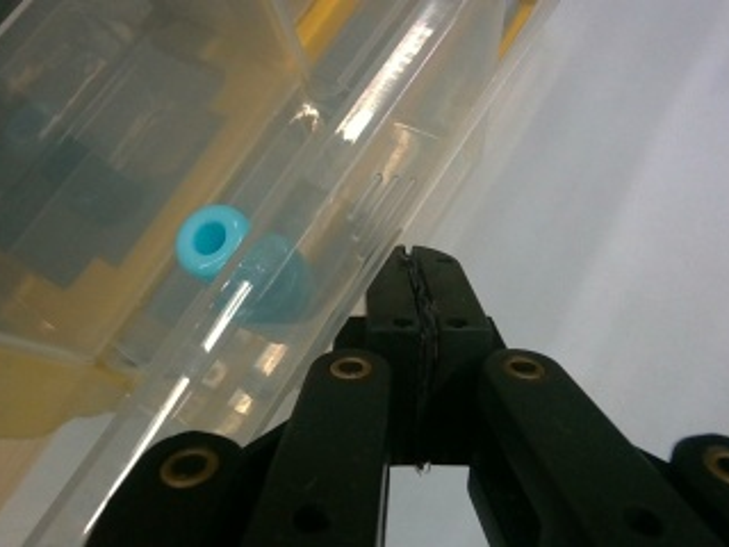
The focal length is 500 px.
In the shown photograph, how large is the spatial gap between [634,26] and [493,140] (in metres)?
0.154

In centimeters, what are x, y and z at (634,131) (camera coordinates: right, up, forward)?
(20.4, 10.8, 37.3)

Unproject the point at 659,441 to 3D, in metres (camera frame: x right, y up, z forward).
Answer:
(0.183, -0.104, 0.305)

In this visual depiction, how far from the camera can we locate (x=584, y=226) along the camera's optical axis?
356 mm

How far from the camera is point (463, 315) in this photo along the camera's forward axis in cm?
8.7

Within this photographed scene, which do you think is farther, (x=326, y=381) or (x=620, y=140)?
(x=620, y=140)

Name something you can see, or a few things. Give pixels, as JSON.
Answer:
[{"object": "small blue ring", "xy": [213, 242]}]

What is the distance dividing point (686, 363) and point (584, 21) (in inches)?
11.21

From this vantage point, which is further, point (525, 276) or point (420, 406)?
point (525, 276)

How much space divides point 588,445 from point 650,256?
1.090 feet

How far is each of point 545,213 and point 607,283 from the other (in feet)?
0.216

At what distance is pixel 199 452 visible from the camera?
0.198 feet

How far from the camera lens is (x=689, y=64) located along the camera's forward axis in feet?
1.257

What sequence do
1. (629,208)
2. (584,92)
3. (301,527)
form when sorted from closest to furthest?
(301,527), (629,208), (584,92)

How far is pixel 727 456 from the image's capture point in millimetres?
58

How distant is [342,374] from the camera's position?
0.246 ft

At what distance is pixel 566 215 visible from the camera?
0.360m

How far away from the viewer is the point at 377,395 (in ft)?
0.228
